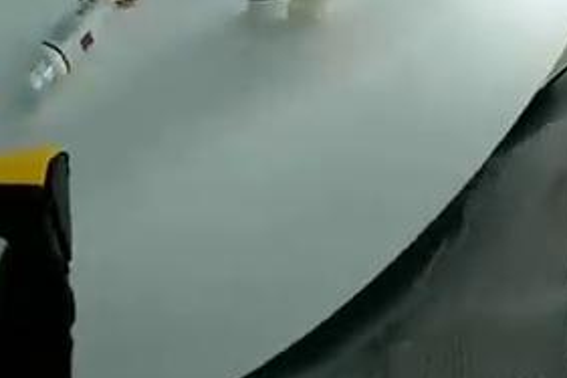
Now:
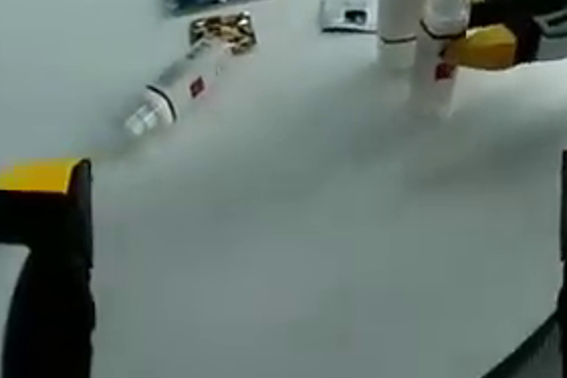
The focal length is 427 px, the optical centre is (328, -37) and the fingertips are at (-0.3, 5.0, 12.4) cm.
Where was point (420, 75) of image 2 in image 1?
[289, 29]
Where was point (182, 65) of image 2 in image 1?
[72, 20]
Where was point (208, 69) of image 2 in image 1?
[96, 23]
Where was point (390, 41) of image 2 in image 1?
out of view
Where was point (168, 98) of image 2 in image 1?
[62, 52]
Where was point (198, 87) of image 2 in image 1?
[88, 41]
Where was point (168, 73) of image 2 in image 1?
[60, 28]
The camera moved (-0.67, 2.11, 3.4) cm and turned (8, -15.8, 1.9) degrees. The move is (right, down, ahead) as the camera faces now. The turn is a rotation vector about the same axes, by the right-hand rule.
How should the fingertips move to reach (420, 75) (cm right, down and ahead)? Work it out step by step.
Match in image 1: (289, 29)
Lens distortion: too large to triangulate
Estimated depth ≈ 29.1 cm
Right of the camera ≈ 6.5 cm
Down from the camera ≈ 8.0 cm
From the fingertips = (right, down, depth) − fingertips = (6.5, 8.0, 29.1) − (-0.3, 5.0, 12.4) = (6.8, 3.0, 16.7) cm
Would closing now pinch that exact spot? no
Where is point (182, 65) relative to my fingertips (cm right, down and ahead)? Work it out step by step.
Match in image 1: (72, 20)
Lens distortion: too large to triangulate
Estimated depth ≈ 31.7 cm
Right of the camera ≈ -11.6 cm
Down from the camera ≈ 8.1 cm
From the fingertips = (right, down, depth) − fingertips = (-11.6, 8.1, 31.7) − (-0.3, 5.0, 12.4) = (-11.3, 3.1, 19.3) cm
Would closing now pinch that exact spot? no
